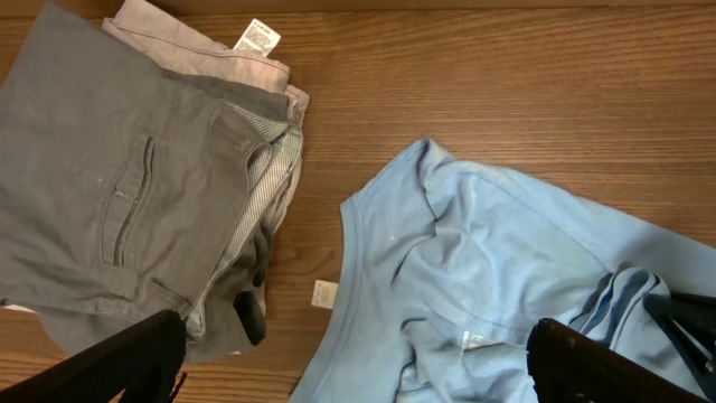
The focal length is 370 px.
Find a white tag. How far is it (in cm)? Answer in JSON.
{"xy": [260, 39], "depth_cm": 39.3}
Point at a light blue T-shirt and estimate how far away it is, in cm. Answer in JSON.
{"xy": [483, 253], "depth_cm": 35.2}
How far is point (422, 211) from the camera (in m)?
0.363
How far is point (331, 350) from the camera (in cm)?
36.0
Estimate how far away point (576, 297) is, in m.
0.347
